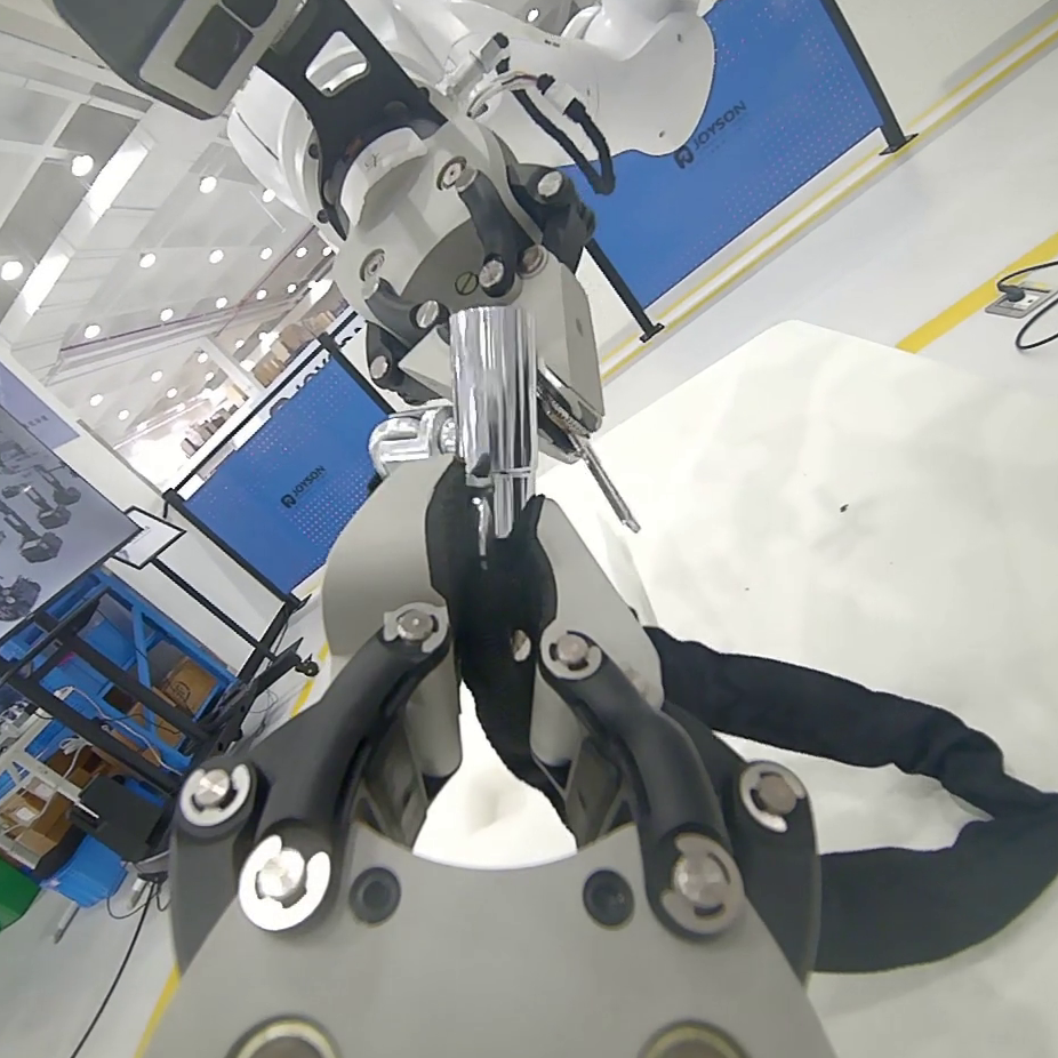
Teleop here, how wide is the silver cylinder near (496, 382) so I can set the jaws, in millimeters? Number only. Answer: 17
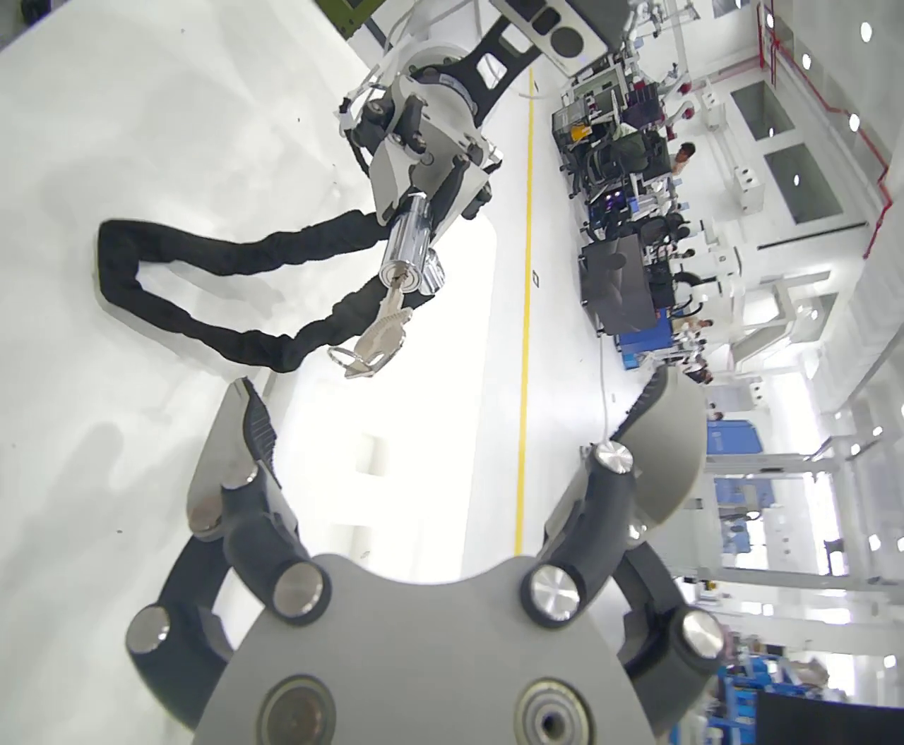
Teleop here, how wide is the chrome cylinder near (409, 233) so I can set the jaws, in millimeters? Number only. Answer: 19
